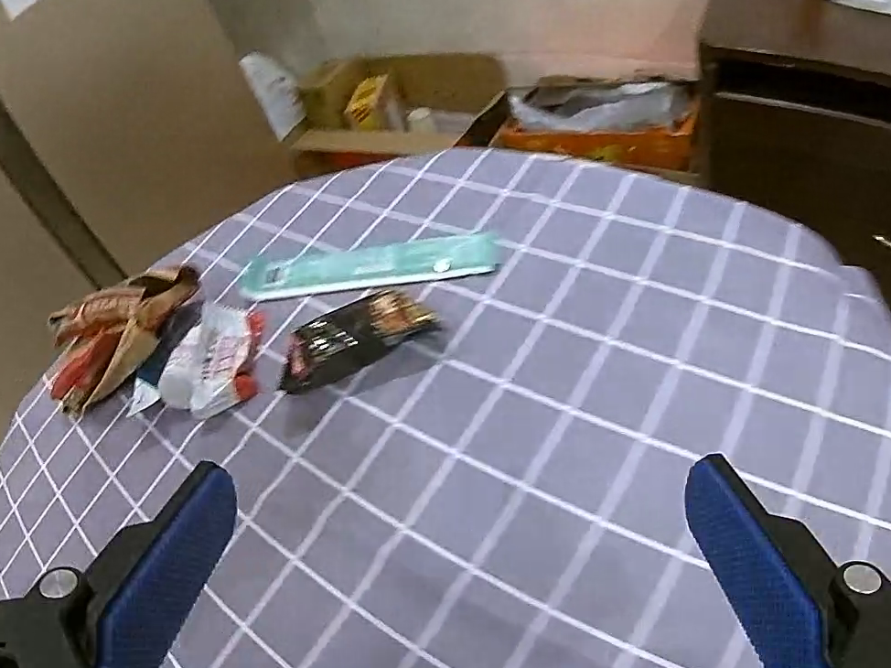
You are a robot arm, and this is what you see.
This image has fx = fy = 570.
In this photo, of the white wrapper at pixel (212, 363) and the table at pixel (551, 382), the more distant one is the white wrapper.
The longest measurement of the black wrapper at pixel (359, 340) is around 8 centimetres.
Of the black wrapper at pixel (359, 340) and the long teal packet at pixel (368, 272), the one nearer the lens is the black wrapper.
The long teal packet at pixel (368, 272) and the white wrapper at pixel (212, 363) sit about 10 centimetres from each other.
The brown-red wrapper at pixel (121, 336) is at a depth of 28 centimetres.
